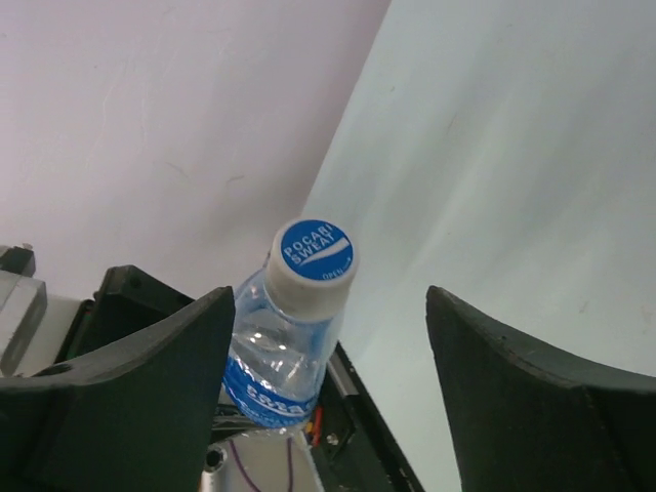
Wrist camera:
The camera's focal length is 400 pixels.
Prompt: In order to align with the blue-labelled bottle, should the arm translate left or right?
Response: Left.

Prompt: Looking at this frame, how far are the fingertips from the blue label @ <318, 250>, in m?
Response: 0.022 m.

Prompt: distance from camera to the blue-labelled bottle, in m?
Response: 0.139 m.

